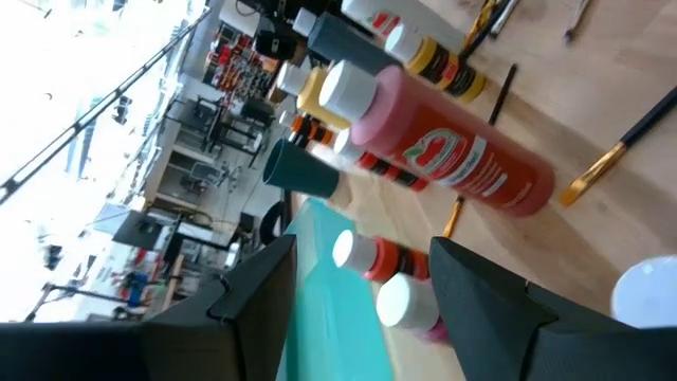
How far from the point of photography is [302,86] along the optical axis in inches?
14.52

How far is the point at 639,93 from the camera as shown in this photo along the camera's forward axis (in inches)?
7.90

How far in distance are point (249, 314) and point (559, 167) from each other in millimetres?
238

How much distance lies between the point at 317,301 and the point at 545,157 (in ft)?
1.089

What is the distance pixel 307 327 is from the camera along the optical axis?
1.519 feet

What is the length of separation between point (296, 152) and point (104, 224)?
12.732 feet

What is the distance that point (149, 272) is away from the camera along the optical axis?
3.495 metres

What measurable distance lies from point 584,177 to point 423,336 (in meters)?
0.140

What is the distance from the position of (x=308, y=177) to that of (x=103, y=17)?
4.394 m

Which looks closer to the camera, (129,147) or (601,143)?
(601,143)

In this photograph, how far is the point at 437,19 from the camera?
36.2cm

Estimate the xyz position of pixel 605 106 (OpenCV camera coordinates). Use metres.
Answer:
(0.169, -0.055, 0.216)

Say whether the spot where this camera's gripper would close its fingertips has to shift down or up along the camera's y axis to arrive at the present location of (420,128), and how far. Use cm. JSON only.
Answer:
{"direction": "up", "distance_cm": 5.4}

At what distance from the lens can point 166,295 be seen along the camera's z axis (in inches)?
124.96

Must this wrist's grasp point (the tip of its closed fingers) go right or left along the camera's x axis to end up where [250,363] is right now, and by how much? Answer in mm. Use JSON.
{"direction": "left", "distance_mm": 26}

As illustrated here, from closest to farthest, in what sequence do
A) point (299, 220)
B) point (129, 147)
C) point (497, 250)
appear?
point (497, 250)
point (299, 220)
point (129, 147)

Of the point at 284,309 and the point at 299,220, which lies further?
the point at 299,220

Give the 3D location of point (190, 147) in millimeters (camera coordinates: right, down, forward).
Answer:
(-1938, -592, 4417)

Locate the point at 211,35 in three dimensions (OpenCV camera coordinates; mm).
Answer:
(-1603, -1950, 4202)

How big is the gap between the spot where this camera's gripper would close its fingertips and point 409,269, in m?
0.152

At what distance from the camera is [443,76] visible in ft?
1.030

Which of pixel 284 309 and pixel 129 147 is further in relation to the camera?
pixel 129 147

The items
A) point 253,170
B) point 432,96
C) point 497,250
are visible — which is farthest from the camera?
point 253,170

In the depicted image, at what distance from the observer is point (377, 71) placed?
18.86 inches

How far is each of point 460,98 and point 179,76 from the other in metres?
4.610

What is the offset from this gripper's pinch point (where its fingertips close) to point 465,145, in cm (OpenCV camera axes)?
(6.1, -4.6, 8.6)

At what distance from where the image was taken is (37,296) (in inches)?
121.58
